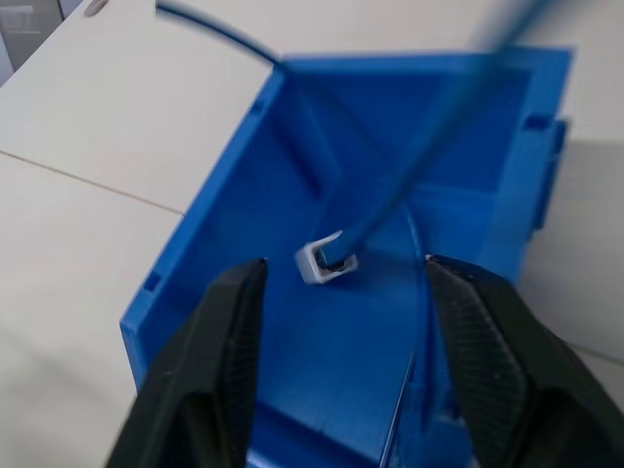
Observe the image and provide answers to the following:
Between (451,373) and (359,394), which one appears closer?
(451,373)

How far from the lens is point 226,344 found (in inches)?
2.52

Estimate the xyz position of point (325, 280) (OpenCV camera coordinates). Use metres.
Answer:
(0.008, 0.027, 0.229)

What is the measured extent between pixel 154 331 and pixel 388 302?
120 millimetres

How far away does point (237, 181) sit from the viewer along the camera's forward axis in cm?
19.9

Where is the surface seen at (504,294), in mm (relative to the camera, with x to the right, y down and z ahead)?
(36, 11, 73)

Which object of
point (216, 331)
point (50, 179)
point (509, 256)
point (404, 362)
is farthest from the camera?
point (50, 179)

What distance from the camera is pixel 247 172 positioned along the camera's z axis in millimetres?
203

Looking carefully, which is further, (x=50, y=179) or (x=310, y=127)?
(x=50, y=179)

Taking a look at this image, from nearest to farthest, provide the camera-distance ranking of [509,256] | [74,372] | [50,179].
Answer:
[509,256]
[74,372]
[50,179]

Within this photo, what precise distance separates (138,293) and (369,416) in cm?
12.6

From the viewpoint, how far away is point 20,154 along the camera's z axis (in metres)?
0.50

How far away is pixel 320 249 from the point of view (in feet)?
0.74

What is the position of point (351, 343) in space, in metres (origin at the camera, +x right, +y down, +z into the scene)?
(0.021, 0.060, 0.215)

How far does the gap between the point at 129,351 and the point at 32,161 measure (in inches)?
17.08

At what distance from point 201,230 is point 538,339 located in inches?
6.02

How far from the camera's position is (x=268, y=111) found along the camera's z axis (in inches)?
8.04

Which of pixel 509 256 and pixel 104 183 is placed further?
pixel 104 183

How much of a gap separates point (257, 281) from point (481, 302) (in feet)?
0.15

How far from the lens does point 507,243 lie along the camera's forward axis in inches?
4.70

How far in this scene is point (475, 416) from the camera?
0.236ft

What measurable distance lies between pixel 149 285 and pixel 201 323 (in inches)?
4.70

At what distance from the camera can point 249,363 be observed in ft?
0.24
